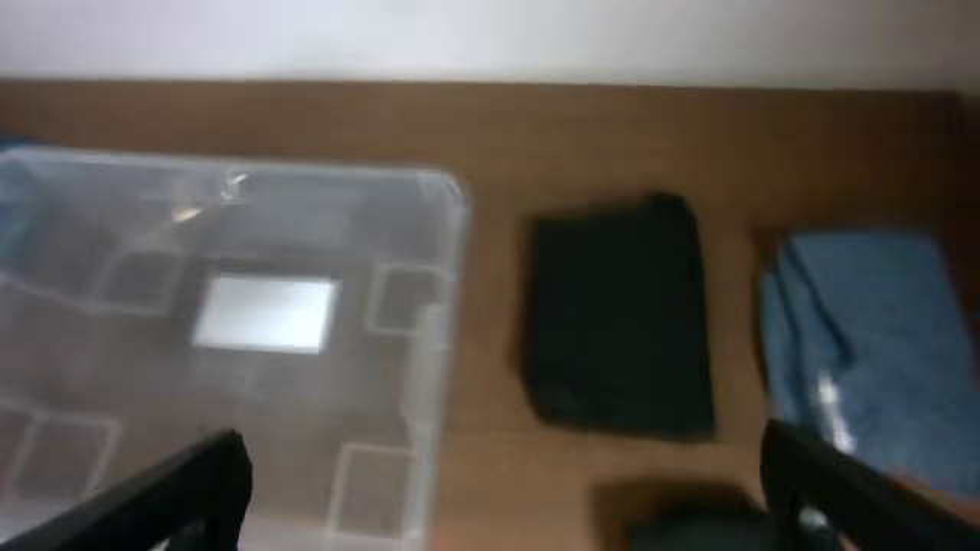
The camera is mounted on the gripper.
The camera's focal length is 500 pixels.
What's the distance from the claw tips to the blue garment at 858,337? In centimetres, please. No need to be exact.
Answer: Estimated at 44 centimetres.
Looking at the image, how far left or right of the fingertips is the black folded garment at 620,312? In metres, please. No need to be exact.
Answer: 0.12 metres to the right.
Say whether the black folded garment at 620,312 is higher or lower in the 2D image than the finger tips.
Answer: In the 2D image, the black folded garment at 620,312 appears higher than the finger tips.
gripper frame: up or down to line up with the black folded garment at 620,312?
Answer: The gripper should go down.
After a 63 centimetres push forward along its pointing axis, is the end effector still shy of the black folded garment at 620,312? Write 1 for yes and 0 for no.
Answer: 0
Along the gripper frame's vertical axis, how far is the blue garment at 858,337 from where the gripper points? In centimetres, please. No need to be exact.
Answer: Move 15 centimetres down.
